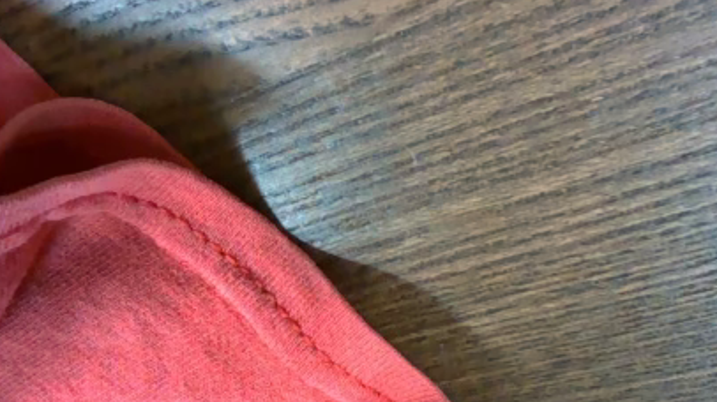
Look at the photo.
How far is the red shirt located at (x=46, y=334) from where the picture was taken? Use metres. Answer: 0.098 metres.
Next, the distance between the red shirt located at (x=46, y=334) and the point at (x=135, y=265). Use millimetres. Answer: 21 millimetres.
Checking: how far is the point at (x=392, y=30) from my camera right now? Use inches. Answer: 3.1 inches.
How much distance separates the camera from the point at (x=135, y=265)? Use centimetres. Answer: 9.3 centimetres.
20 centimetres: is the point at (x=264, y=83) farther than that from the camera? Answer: No.
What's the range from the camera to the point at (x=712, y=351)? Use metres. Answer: 0.077 metres.
